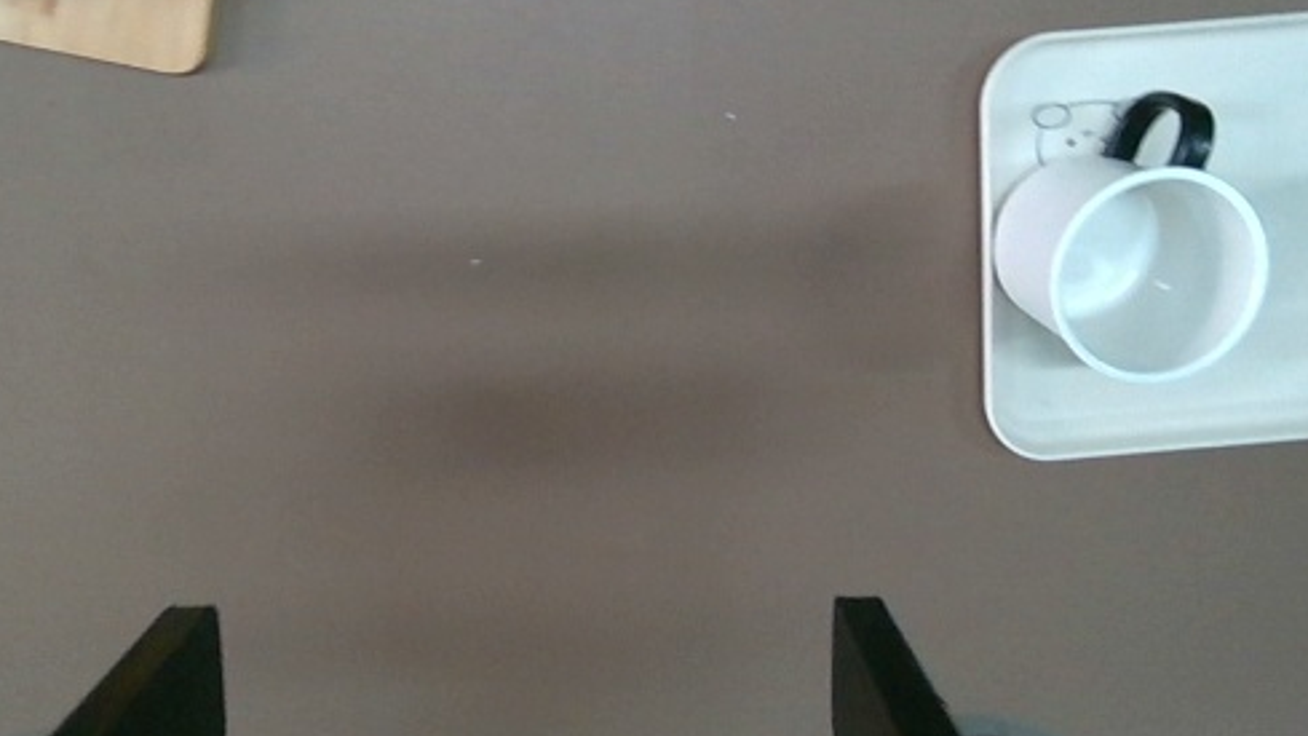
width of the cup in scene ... 10 cm
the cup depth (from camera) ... 53 cm
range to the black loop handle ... 49 cm
